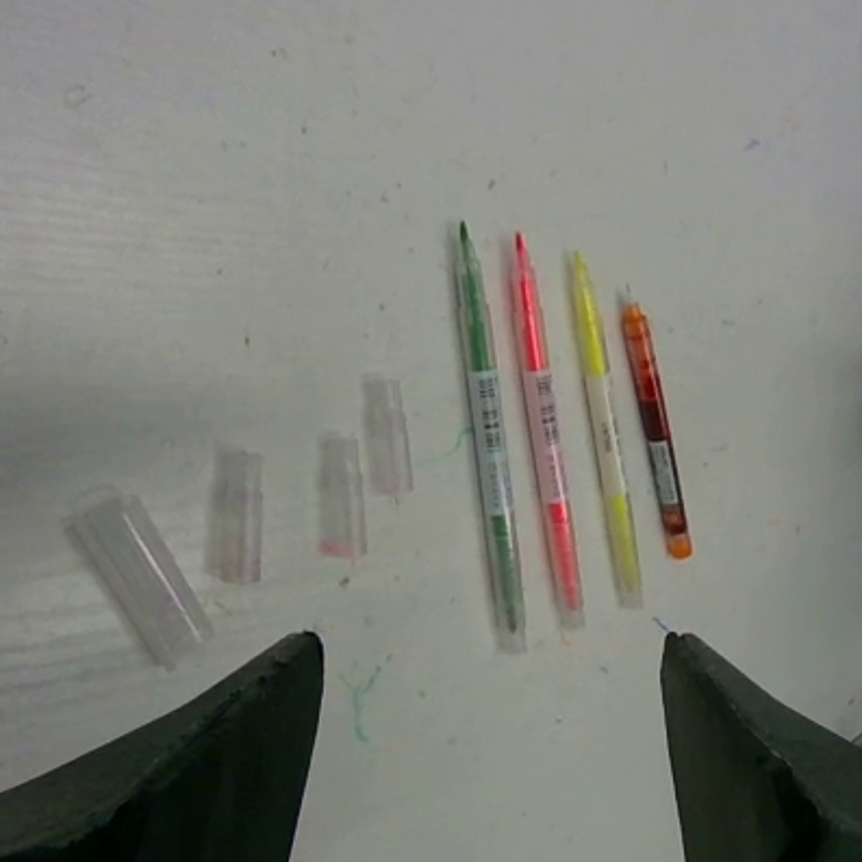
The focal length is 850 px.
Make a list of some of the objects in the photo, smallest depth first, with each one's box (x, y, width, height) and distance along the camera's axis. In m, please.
clear plastic cap: [69, 491, 144, 178], 0.196 m
clear plastic cap: [208, 445, 55, 139], 0.217 m
clear plastic cap: [319, 434, 48, 126], 0.242 m
clear plastic cap: [363, 373, 52, 126], 0.248 m
green marker: [456, 221, 69, 430], 0.280 m
yellow marker: [571, 252, 72, 356], 0.317 m
orange marker: [621, 302, 72, 258], 0.330 m

